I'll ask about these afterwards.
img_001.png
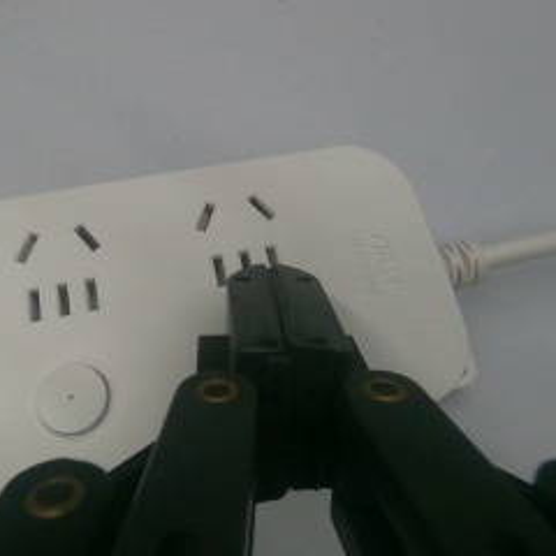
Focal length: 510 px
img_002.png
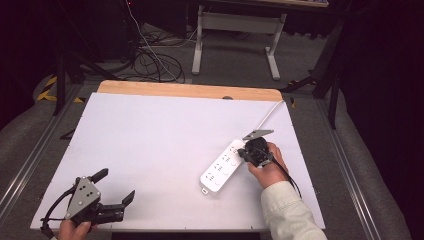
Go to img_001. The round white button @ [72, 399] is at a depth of 10 centimeters.
